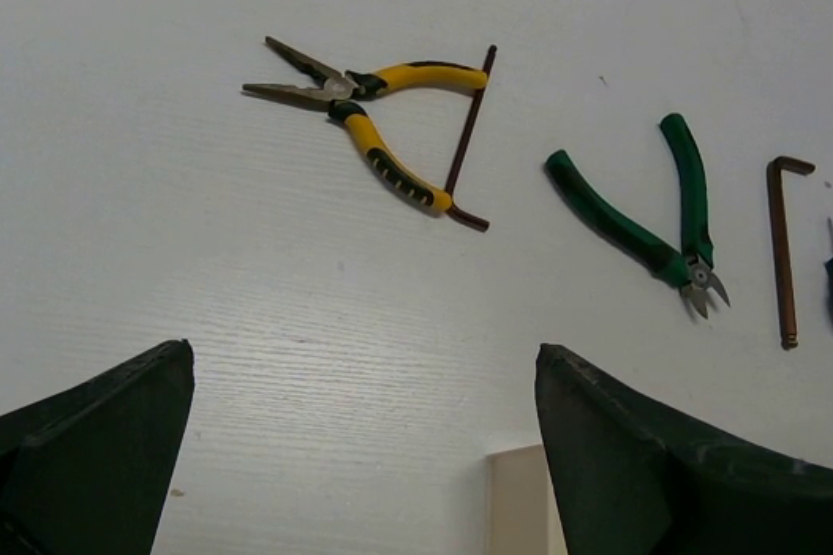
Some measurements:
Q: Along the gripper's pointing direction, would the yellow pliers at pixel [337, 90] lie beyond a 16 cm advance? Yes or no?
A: Yes
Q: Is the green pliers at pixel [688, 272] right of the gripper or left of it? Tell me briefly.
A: Right, I think.
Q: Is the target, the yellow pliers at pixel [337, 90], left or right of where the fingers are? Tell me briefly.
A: Left, no doubt.
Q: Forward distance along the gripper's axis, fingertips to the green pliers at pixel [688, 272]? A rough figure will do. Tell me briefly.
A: 19 cm from the fingertips.
